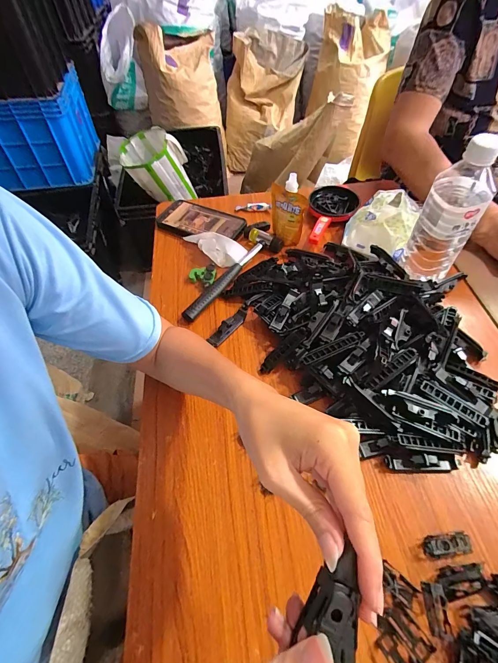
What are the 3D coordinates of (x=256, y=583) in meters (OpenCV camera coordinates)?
(0.007, 0.236, 0.303)

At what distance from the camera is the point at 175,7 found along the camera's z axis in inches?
67.35

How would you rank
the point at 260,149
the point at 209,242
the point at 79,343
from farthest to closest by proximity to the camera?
the point at 260,149 → the point at 209,242 → the point at 79,343

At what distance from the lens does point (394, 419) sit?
35.8cm

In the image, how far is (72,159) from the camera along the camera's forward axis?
1265 mm

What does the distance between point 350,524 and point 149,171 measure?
1.176m

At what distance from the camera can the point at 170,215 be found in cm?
61.7

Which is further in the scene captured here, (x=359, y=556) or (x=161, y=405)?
(x=161, y=405)

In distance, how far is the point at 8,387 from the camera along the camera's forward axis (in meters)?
0.242

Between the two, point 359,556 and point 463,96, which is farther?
point 463,96

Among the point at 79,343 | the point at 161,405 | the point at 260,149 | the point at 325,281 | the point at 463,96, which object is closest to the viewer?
the point at 79,343

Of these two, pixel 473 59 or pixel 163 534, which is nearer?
pixel 163 534

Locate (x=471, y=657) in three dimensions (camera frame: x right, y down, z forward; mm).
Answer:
(185, 272, 269)

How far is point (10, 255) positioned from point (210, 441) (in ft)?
0.886

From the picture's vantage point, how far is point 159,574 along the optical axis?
31.3 centimetres

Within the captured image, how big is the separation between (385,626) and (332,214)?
1.898ft

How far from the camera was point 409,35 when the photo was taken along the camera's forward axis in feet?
5.415

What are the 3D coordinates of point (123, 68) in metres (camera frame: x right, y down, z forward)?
(-0.694, -1.456, 1.783)

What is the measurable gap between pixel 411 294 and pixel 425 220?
100 millimetres

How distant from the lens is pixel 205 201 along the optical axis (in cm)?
65.6

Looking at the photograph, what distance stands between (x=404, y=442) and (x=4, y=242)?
405 millimetres

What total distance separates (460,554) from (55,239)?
463mm

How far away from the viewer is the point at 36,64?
1040 mm
